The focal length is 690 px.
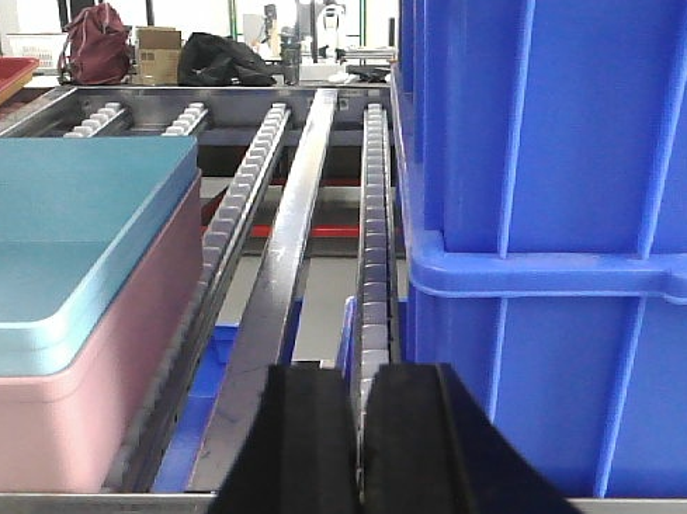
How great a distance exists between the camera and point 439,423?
96 millimetres

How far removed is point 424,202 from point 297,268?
11.13 inches

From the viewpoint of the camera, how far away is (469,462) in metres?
0.09

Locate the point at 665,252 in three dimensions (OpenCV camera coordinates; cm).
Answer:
(15.7, -0.2, 33.5)

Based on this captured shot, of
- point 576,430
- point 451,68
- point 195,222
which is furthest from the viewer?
point 195,222

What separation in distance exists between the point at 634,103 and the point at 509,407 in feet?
0.57

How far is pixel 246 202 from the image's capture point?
82.2 centimetres

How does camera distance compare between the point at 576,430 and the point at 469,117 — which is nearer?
the point at 469,117

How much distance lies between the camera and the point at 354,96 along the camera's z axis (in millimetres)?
1208

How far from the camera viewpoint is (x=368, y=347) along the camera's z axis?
1.581ft

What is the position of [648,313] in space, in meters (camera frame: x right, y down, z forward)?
(0.151, 0.028, 0.341)

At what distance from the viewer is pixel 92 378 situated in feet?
1.27

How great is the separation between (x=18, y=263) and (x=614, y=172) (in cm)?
51.0

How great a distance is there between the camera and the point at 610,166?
31.1 cm

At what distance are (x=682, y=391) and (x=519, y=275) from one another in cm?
12.1

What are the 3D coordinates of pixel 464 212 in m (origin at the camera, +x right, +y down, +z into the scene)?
(0.058, -0.021, 0.329)

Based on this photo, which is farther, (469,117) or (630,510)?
(630,510)

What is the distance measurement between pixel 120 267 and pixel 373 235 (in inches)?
10.73

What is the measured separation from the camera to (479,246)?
337 millimetres

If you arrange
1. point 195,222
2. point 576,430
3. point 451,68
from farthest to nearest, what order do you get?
point 195,222
point 576,430
point 451,68

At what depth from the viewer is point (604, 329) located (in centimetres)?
34.8

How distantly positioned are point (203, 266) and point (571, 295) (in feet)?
1.33

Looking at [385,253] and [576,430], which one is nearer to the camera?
[576,430]
